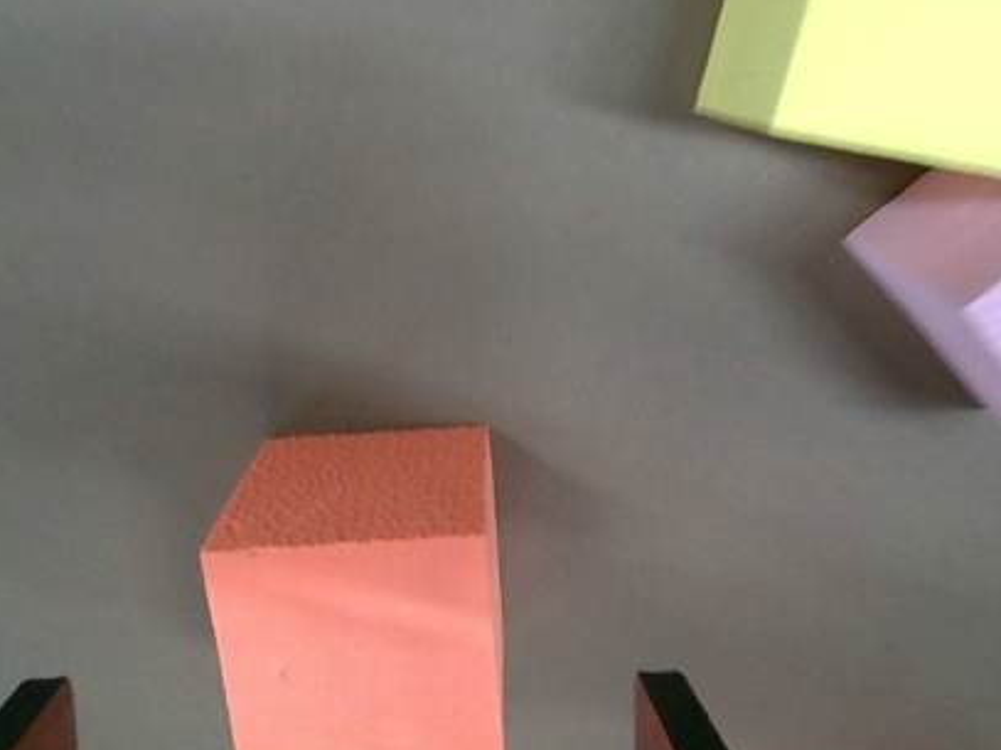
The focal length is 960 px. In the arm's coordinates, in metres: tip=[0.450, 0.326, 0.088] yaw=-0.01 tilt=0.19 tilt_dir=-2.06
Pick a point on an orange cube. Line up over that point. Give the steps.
Orange cube: pixel (360, 606)
Where the gripper would land: (376, 602)
Offset right in the image ~ -0.003 m
Offset up in the image ~ -0.001 m
Image right, in the arm's axes = (cos(yaw), sin(yaw)) = (cos(-0.01), sin(-0.01)) = (1.000, -0.010)
Image up, in the arm's axes = (-sin(yaw), cos(yaw)) = (0.010, 1.000)
Move = offset right * image right + offset up * image up = -0.003 * (1.000, -0.010) + (-0.001) * (0.010, 1.000) = (-0.003, -0.001) m
Goal = tip + move = (0.450, 0.326) + (-0.003, -0.001) = (0.447, 0.325) m
Length of the move = sqrt((-0.003)**2 + (-0.001)**2) = 0.003 m
Lined up before the move (within 0.02 m)? 0.003 < 0.02, so yes
